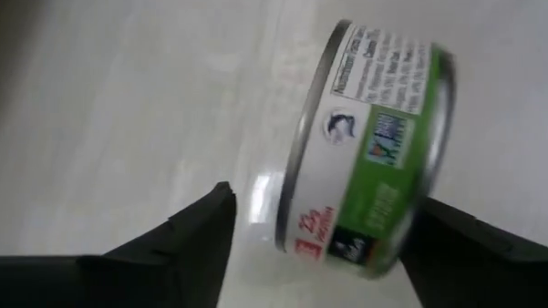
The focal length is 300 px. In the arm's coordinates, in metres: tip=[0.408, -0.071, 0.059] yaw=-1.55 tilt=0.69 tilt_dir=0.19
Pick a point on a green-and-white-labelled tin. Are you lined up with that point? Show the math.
Green-and-white-labelled tin: at (371, 153)
Where the gripper would land if it went straight down: (310, 198)
Offset right in the picture ≈ 0.017 m
Offset up in the picture ≈ 0.003 m
Picture right, in the arm's axes = (cos(yaw), sin(yaw)) = (cos(-1.55), sin(-1.55)) = (0.021, -1.000)
Picture up, in the arm's axes = (-sin(yaw), cos(yaw)) = (1.000, 0.021)
Move = offset right · picture right + offset up · picture up = 0.017 · (0.021, -1.000) + 0.003 · (1.000, 0.021) = (0.003, -0.017) m
New position = tip + move = (0.408, -0.071) + (0.003, -0.017) = (0.411, -0.088) m
Distance to move = √(0.003² + (-0.017)²) = 0.017 m
Lined up (within 0.02 m)? 0.017 < 0.02, so yes
